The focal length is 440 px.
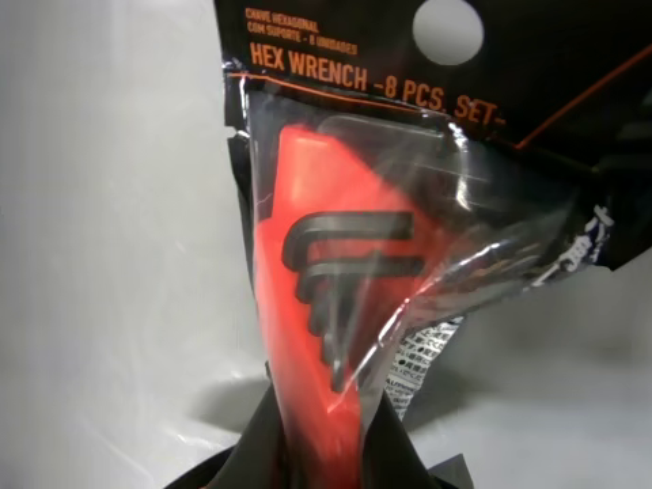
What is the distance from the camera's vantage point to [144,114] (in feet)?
0.363

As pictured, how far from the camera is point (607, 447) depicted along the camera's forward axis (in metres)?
0.107

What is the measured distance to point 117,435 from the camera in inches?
4.90

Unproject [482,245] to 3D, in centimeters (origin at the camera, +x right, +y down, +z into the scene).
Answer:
(3.4, 0.0, 9.4)

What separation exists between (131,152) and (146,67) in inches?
0.85

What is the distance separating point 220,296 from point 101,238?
3.6cm

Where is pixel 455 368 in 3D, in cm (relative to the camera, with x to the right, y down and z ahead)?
(3.2, 3.1, 10.9)

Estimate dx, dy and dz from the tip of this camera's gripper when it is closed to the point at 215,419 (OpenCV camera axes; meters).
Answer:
(-0.030, 0.014, 0.025)

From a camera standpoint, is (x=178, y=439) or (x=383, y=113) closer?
(x=383, y=113)

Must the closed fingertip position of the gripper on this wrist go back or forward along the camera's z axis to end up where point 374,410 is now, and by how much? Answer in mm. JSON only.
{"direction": "back", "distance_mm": 19}

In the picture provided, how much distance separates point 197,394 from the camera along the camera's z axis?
0.120 m

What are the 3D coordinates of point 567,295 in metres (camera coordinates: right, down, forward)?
(0.057, 0.012, 0.103)

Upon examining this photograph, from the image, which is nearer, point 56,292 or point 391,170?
point 391,170

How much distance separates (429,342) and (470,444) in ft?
0.102

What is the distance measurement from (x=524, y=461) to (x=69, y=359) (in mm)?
125

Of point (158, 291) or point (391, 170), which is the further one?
point (158, 291)

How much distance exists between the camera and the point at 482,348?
0.107 metres

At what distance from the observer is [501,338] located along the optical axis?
106 millimetres

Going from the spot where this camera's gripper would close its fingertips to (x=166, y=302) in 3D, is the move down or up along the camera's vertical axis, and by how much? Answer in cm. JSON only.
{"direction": "up", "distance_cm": 1.9}

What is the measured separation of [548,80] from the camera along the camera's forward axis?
0.297ft

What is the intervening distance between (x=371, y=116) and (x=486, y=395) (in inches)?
2.89

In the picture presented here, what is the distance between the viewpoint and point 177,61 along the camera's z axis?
0.108m

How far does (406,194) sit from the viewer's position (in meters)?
0.095

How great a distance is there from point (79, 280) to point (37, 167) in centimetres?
3.2

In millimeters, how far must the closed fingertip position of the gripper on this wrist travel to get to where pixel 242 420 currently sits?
35
